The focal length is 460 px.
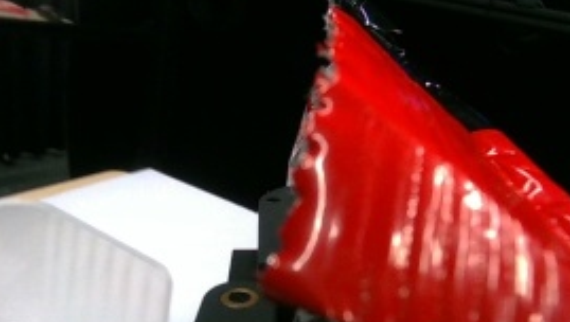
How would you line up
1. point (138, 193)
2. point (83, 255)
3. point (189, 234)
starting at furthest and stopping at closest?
point (138, 193), point (189, 234), point (83, 255)

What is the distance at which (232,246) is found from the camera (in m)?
0.471

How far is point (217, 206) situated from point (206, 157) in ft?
3.399

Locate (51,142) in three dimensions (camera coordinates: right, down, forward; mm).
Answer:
(-1119, -85, 2195)

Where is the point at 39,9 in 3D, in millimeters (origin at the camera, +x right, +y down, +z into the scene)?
(-713, -438, 1352)

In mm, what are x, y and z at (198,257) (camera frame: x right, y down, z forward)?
(-84, 93, 438)

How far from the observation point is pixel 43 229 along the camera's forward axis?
0.923 feet

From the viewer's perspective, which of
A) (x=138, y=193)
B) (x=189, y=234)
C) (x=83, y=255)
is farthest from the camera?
(x=138, y=193)

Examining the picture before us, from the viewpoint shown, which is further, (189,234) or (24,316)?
(189,234)

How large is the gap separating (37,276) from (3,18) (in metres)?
1.044

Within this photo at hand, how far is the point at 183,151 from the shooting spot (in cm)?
161.3

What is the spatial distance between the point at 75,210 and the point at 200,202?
141 millimetres

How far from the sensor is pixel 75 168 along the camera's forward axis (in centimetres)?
151.3

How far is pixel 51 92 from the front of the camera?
6.923ft

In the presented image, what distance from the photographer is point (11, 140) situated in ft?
6.632

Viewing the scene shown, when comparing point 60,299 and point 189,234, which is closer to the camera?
point 60,299

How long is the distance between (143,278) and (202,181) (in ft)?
4.450

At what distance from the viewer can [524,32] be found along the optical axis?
108.4 cm

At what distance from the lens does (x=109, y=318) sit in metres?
0.266

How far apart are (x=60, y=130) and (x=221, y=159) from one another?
43.74 inches

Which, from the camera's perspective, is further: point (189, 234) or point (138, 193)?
point (138, 193)

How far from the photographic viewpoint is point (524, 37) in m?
1.095

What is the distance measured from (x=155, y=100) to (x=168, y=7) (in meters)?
0.288
